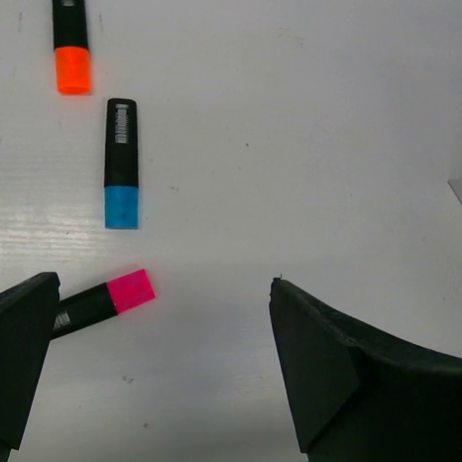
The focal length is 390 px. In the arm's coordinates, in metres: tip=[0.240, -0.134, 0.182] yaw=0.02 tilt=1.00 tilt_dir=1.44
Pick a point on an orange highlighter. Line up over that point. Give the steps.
Orange highlighter: at (74, 49)
Where the gripper would land: (124, 282)
Error right in the image ≈ -0.044 m
Error up in the image ≈ 0.180 m
Image right, in the arm's axes = (cos(yaw), sin(yaw)) = (cos(0.02), sin(0.02)) = (1.000, 0.020)
Image up, in the arm's axes = (-sin(yaw), cos(yaw)) = (-0.020, 1.000)
Move = error right × image right + error up × image up = -0.044 × (1.000, 0.020) + 0.180 × (-0.020, 1.000) = (-0.048, 0.179) m
New position = tip + move = (0.240, -0.134) + (-0.048, 0.179) = (0.192, 0.045) m
Length of the move = √((-0.048)² + 0.179²) = 0.185 m
Lined up to begin with (within 0.02 m)? 0.185 ≥ 0.02, so no
